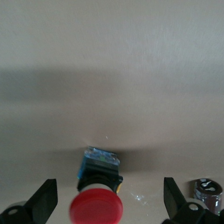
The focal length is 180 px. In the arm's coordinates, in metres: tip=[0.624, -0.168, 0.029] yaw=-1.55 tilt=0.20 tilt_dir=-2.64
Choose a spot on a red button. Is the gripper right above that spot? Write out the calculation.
Red button: pixel (96, 209)
Where the gripper would land: (111, 182)
Gap right in the picture ≈ -0.012 m
Gap up in the picture ≈ 0.007 m (measured in the arm's xy plane; from this camera angle, the point appears below the landing spot)
Picture right, in the arm's axes = (cos(yaw), sin(yaw)) = (cos(-1.55), sin(-1.55)) = (0.021, -1.000)
Picture up, in the arm's axes = (-sin(yaw), cos(yaw)) = (1.000, 0.021)
Move = gap right · picture right + gap up · picture up = -0.012 · (0.021, -1.000) + 0.007 · (1.000, 0.021) = (0.007, 0.012) m
Target = tip + move = (0.624, -0.168) + (0.007, 0.012) = (0.631, -0.156) m
Distance to move = √(0.007² + 0.012²) = 0.014 m
Lined up (within 0.02 m)? 0.014 < 0.02, so yes
